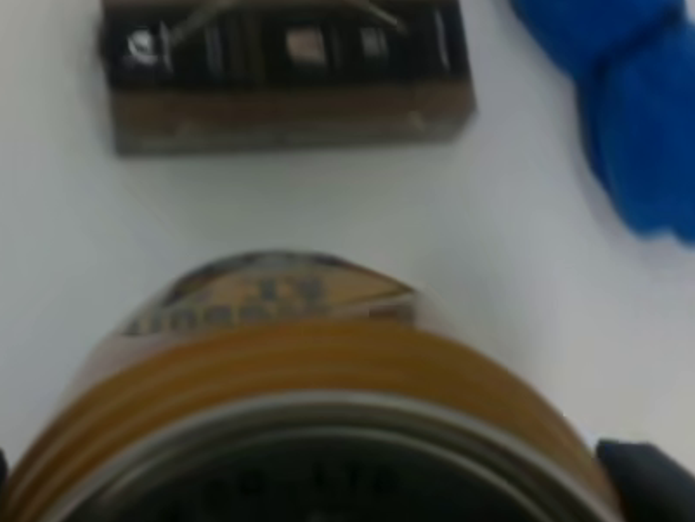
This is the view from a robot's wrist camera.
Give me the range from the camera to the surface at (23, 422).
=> 40.0 cm
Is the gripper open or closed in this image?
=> The gripper appears to be open, with dark parts visible at the lower left and lower right edges.
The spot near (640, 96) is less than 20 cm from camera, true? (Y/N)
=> N
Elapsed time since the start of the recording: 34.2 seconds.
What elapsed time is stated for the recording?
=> The stated elapsed time is 34.2 seconds.
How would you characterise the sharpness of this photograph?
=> The photograph is noticeably blurred, and the printed text is difficult to read.
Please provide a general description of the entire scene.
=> A round object with an orange-brown rim and a dark, metallic-looking end fills the bottom of the view, with part of a printed label visible beyond it. A dark and brown box-shaped object lies near the top on a white surface. A bright blue object is partly visible in the upper right corner.
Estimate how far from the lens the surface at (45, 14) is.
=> 44.5 cm
